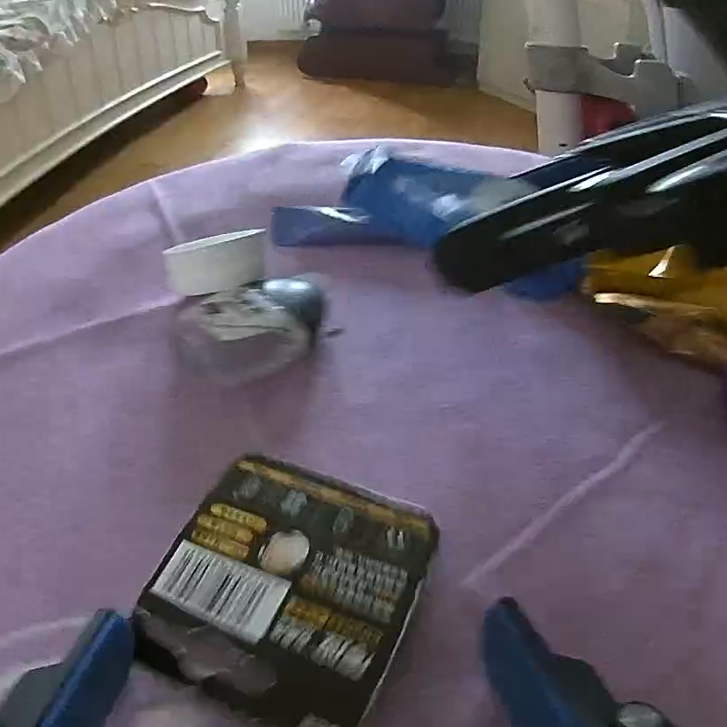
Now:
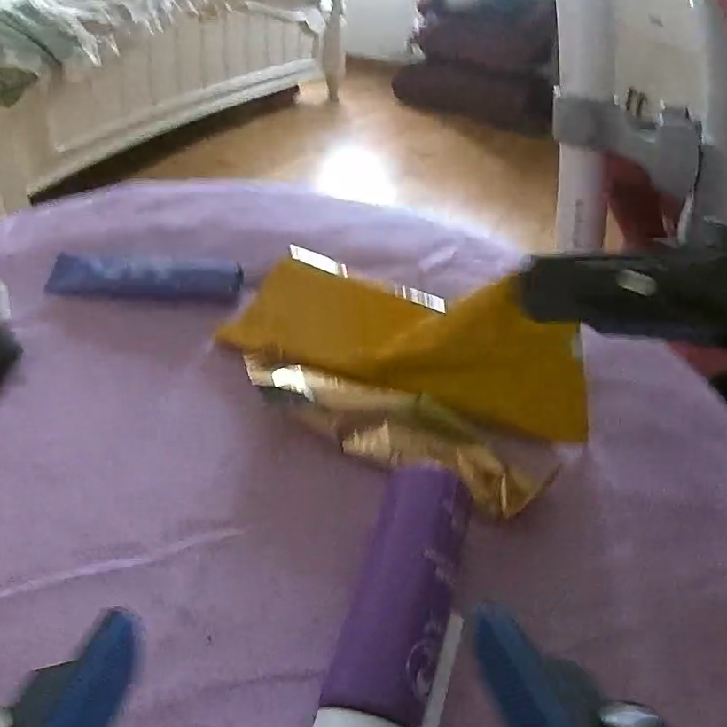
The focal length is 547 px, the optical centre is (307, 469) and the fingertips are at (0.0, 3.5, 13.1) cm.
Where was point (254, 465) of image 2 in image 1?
[629, 374]
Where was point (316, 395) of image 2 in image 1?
[652, 311]
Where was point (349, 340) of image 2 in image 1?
[629, 268]
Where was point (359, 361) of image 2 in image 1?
[647, 283]
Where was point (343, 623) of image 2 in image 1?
out of view
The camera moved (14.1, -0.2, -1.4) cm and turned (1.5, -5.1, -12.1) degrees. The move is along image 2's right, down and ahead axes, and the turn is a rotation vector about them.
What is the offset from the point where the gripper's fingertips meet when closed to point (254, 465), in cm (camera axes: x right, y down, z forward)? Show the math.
Match in image 1: (629, 374)
Lens distortion: too large to triangulate
Depth by eye ~ 16.3 cm
Right of the camera = (x - centre x) * depth / focal length = (254 - 307) * 16.3 / 547 = -1.6 cm
Down from the camera = (y - centre y) * depth / focal length = (465 - 469) * 16.3 / 547 = -0.1 cm
From the fingertips = (right, down, depth) - fingertips = (-1.6, -0.1, 16.3) - (0.0, 3.5, 13.1) = (-1.6, -3.6, 3.2) cm
Would closing now pinch that exact spot? no
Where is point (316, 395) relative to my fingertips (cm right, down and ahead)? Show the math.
Match in image 1: (652, 311)
Lens distortion: too large to triangulate
Depth by eye ~ 16.7 cm
Right of the camera = (x - centre x) * depth / focal length = (316 - 307) * 16.7 / 547 = 0.3 cm
Down from the camera = (y - centre y) * depth / focal length = (395 - 469) * 16.7 / 547 = -2.3 cm
From the fingertips = (right, down, depth) - fingertips = (0.3, -2.3, 16.7) - (0.0, 3.5, 13.1) = (0.3, -5.8, 3.6) cm
Would closing now pinch that exact spot? no
